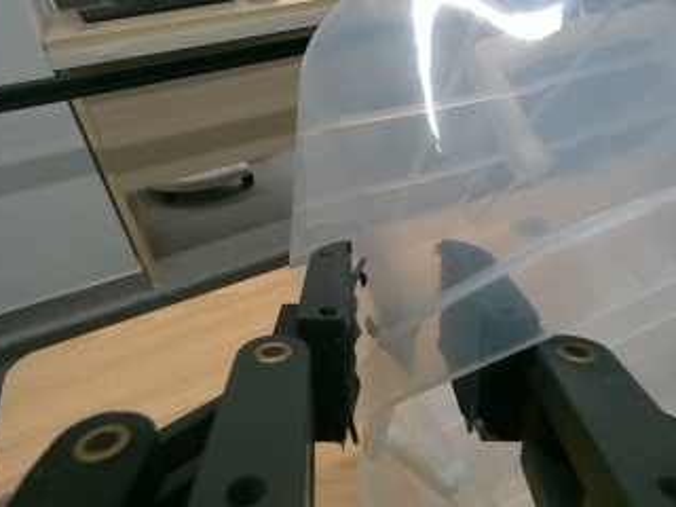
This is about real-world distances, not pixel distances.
| range the spot at pixel (x=146, y=117) to the spot at pixel (x=34, y=26) | 0.30 m |
| depth difference (the spot at pixel (x=180, y=237) farther than the spot at pixel (x=20, y=263)) | 0.43 m |
| range the spot at pixel (x=51, y=381) to the spot at pixel (x=146, y=199) | 1.71 m |
| the spot at pixel (x=34, y=26) depth from viewpoint | 1.07 m |
| the spot at pixel (x=267, y=64) range from camera | 1.32 m |
| the spot at pixel (x=51, y=381) depth | 0.40 m |
| the spot at pixel (x=146, y=117) depth value | 1.26 m |
| distance camera to the spot at pixel (x=146, y=199) | 1.98 m |
